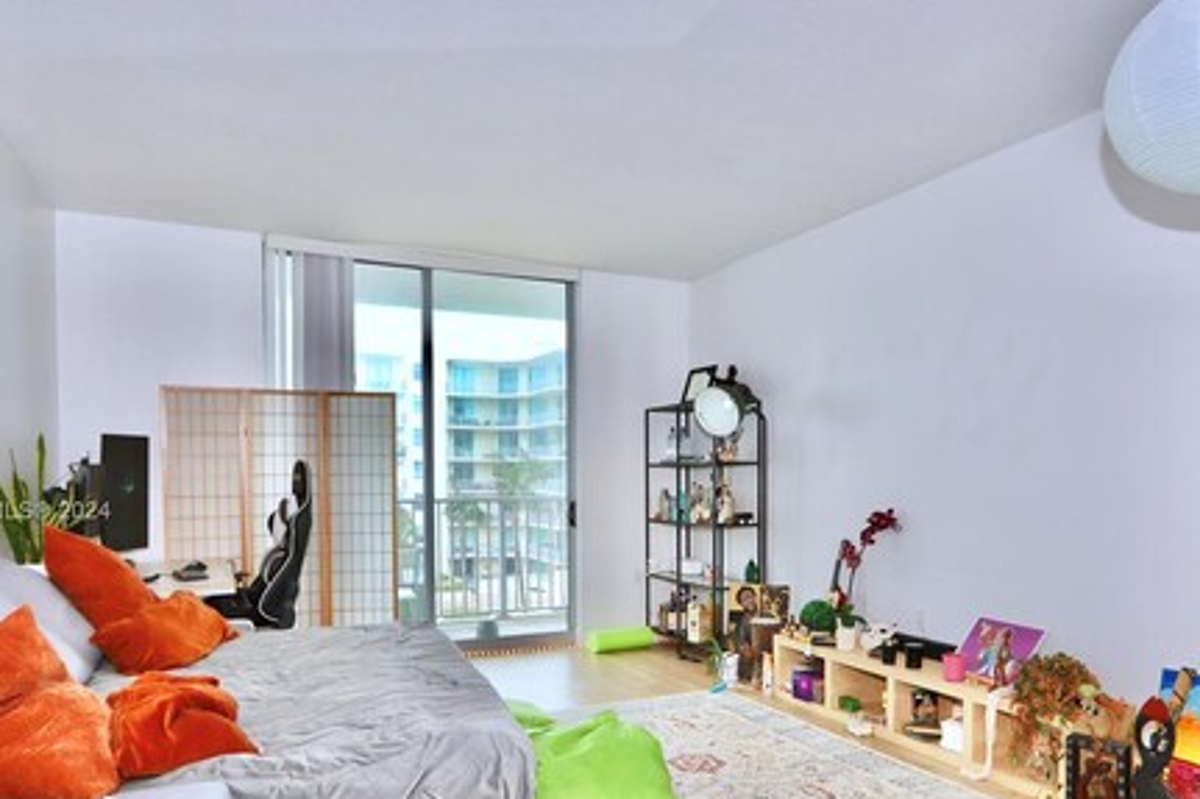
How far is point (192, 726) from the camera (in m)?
1.85
